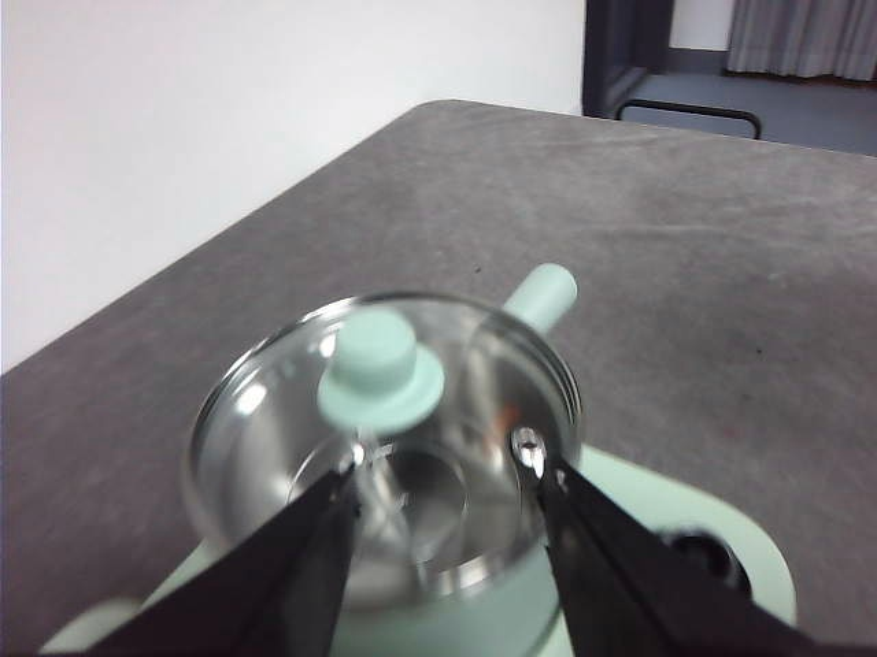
Question: I need the distance between the fingertips and the lid at (383, 367).
Answer: 10.6 cm from the fingertips.

